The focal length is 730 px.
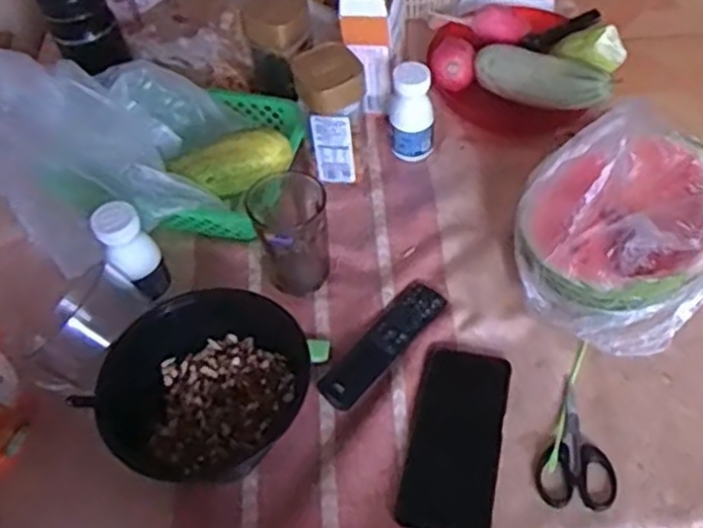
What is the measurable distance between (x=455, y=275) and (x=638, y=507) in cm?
26.8

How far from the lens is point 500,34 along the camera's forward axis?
0.902 meters

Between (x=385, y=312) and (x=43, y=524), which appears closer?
(x=43, y=524)

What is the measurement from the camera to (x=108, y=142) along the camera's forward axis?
765 mm

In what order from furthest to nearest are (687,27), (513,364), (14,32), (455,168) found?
1. (687,27)
2. (14,32)
3. (455,168)
4. (513,364)

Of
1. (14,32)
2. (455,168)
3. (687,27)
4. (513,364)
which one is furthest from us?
(687,27)

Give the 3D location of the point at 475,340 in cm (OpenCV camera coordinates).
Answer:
(11.8, 7.2, 68.2)

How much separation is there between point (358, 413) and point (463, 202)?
0.865ft

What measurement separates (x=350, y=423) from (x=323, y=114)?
0.306m

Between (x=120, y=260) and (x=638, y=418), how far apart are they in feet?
1.579

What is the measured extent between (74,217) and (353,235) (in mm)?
273

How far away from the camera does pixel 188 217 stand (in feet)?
2.437

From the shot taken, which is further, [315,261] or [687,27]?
[687,27]

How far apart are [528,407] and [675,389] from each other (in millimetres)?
134

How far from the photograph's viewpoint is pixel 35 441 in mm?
652

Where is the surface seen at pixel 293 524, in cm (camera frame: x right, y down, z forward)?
(-4.5, 20.7, 59.6)

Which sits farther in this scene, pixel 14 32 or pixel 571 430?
pixel 14 32

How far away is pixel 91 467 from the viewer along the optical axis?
0.646 m

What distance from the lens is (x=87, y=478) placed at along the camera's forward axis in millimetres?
642

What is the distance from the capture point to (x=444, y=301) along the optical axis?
0.709 m

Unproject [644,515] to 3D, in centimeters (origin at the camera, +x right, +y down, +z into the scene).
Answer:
(23.6, 20.2, 57.7)

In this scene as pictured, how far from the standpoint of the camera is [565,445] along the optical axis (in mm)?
611

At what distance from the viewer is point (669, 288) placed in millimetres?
574
